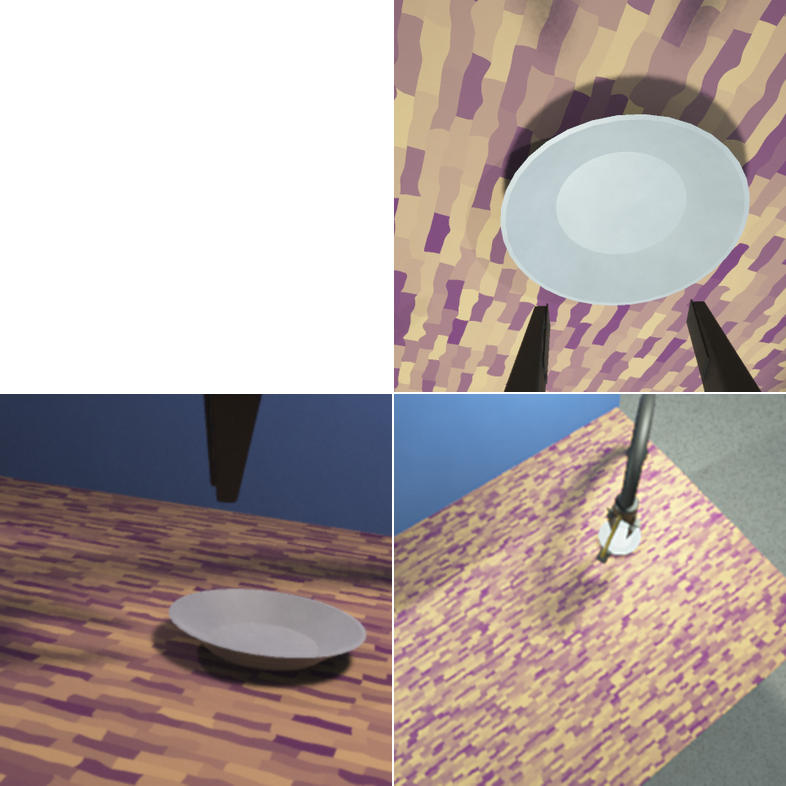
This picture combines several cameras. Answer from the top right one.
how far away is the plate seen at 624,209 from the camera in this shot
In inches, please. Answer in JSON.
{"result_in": 10.8}
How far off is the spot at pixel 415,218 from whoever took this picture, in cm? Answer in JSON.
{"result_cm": 27.2}
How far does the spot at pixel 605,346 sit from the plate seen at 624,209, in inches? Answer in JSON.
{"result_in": 6.4}
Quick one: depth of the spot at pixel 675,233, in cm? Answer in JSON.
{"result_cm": 28.7}
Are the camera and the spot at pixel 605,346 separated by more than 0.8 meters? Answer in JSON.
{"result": false}
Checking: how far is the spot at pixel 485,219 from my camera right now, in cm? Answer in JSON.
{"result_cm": 27.6}
